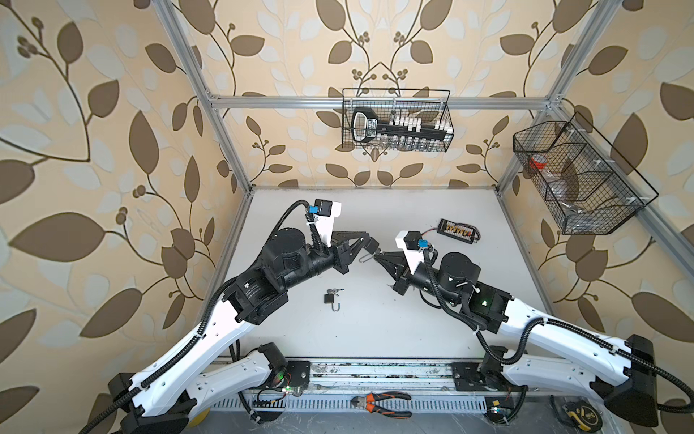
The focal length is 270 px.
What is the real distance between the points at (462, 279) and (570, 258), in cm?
63.5
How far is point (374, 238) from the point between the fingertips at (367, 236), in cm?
1.9
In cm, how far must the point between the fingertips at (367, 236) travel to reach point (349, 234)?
5.3
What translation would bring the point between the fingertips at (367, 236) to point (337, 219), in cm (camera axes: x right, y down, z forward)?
-6.4, -4.0, -6.2
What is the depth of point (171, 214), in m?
0.790
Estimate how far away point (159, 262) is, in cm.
74.3
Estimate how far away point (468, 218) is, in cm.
111.3
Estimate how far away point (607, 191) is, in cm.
69.5
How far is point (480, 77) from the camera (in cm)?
88.6
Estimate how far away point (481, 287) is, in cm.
54.5
